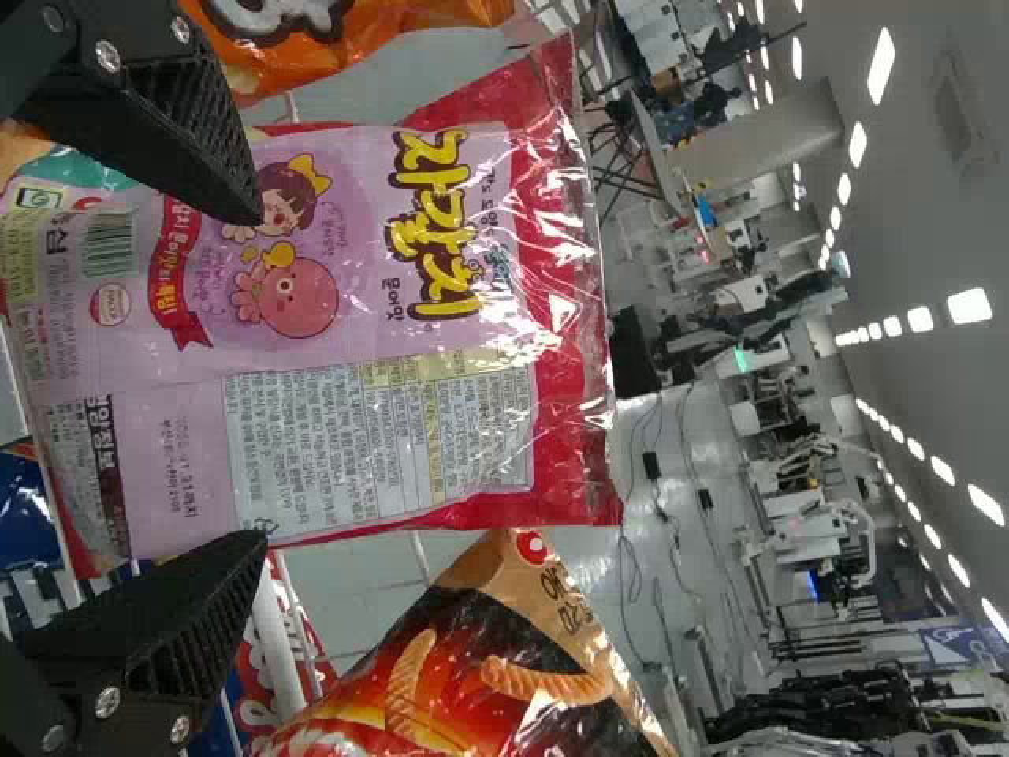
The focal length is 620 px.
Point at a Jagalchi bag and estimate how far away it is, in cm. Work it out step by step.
Position in the image: (353, 338)
Opposite edges: (10, 339), (602, 279)
Size in the image = √((602 − 10)² + (339 − 279)²) = 595 px
True size ≈ 20.8 cm
Depth = focal length × true size ÷ size in the image = 620 × 20.8 ÷ 595 = 21.7 cm
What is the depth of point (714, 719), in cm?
364.6
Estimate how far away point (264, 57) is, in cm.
23.9
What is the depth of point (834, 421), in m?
6.749
